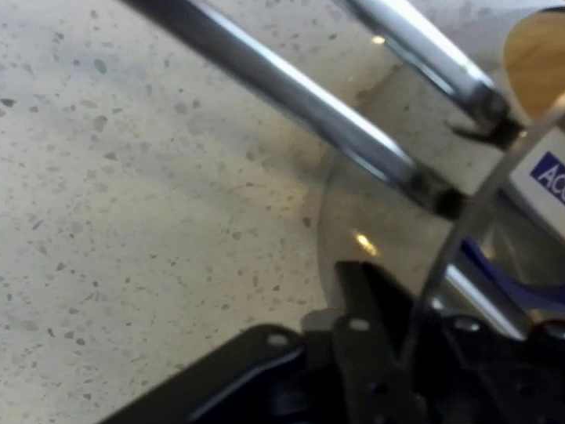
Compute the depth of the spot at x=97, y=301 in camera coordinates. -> The z-distance from the camera to the spot at x=97, y=301 is 21.5 centimetres.
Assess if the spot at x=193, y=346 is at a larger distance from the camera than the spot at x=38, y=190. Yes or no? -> Yes
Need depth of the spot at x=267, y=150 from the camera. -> As far as I can tell, the spot at x=267, y=150 is 21.1 centimetres from the camera.
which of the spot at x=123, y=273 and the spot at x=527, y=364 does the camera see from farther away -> Seen from the camera, of the spot at x=123, y=273 and the spot at x=527, y=364 the further one is the spot at x=123, y=273.
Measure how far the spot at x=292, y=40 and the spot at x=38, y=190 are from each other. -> The distance separating the spot at x=292, y=40 and the spot at x=38, y=190 is roughly 10.2 centimetres.
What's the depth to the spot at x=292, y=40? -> In camera coordinates, the spot at x=292, y=40 has a depth of 20.1 centimetres.
